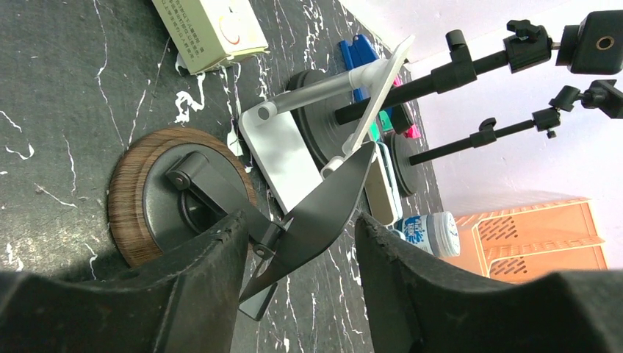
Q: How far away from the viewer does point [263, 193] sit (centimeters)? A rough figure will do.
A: Approx. 24cm.
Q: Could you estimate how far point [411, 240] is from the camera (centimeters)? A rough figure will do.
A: Approx. 45cm.
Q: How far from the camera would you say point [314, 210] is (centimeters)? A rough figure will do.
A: Approx. 15cm.
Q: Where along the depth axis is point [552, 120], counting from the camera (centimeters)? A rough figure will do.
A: Approx. 41cm.
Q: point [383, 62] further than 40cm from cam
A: No.
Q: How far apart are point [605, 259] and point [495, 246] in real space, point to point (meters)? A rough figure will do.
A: Approx. 0.19m.
